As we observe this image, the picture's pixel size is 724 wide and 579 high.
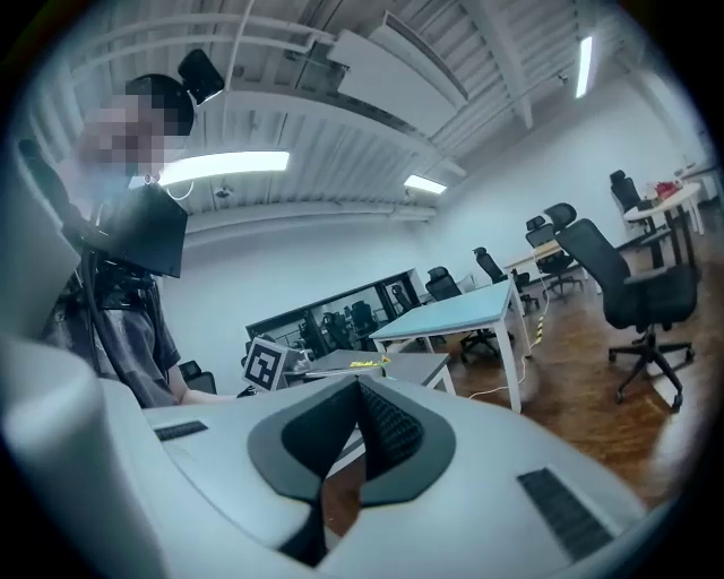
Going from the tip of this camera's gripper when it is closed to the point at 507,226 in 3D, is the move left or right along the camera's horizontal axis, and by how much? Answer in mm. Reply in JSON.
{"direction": "right", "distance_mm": 2812}

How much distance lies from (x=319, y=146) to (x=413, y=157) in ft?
5.25

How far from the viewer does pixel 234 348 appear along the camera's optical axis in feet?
5.51

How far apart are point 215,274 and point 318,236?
64.99 inches

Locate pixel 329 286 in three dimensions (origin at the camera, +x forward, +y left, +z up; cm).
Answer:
(259.7, 47.6, 1.5)

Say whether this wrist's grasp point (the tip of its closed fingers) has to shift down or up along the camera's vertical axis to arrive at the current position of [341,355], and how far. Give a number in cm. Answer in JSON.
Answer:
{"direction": "down", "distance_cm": 49.8}

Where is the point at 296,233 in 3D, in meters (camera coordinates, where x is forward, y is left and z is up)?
(2.567, 1.019, 0.869)

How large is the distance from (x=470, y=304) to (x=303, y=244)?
2.38 meters

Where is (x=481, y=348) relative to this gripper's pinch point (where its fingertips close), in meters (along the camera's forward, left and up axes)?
(1.528, -1.377, -0.643)

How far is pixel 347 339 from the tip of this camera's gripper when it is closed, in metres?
2.08

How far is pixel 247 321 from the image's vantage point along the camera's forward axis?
1.85 meters

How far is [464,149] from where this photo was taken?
7.873ft

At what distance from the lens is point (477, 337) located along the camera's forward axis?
1659mm

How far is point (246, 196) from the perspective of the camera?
1.78m

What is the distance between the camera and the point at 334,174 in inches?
84.92

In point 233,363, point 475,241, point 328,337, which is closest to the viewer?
point 233,363

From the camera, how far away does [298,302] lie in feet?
7.45

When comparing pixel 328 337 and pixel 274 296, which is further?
pixel 328 337

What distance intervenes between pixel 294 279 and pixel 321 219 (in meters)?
0.93

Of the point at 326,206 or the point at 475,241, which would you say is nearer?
the point at 326,206

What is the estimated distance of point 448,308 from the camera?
1307 mm

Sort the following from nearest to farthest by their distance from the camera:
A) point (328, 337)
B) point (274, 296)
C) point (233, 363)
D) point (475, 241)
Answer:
point (233, 363)
point (274, 296)
point (328, 337)
point (475, 241)

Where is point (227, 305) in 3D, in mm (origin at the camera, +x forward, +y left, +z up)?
(1777, 1629, -224)

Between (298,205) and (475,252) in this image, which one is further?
(475,252)

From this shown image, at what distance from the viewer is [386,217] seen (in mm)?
3014

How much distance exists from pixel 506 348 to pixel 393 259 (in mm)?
2961

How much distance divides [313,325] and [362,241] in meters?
1.81
